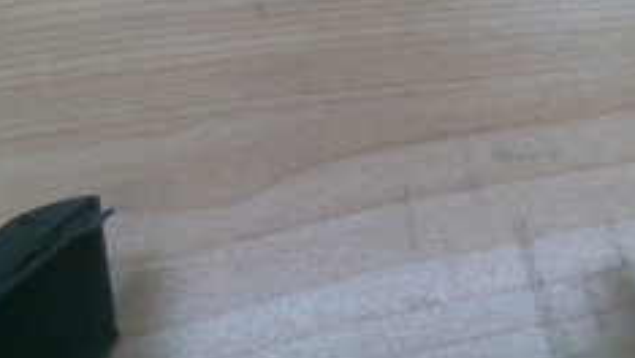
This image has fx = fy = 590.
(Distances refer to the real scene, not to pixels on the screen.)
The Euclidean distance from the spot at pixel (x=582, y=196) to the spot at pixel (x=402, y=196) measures 0.033 m.
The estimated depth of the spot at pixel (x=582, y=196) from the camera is 0.106 m.
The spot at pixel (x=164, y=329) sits 0.097 m from the camera.
